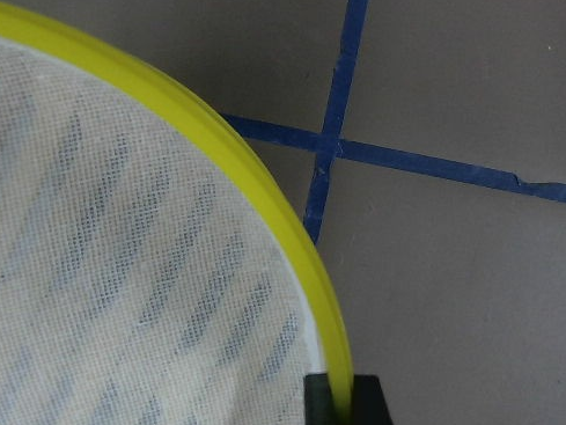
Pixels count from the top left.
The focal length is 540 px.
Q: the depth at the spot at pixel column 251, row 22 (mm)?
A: 269
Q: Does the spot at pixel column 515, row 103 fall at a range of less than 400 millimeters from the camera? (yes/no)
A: Yes
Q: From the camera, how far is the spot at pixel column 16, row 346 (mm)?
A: 171
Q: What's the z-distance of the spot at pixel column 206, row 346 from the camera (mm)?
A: 172
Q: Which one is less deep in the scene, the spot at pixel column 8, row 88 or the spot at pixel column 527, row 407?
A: spot at pixel column 8, row 88
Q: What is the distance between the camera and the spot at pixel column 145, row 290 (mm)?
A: 170
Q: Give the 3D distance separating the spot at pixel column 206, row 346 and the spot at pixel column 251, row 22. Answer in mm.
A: 168
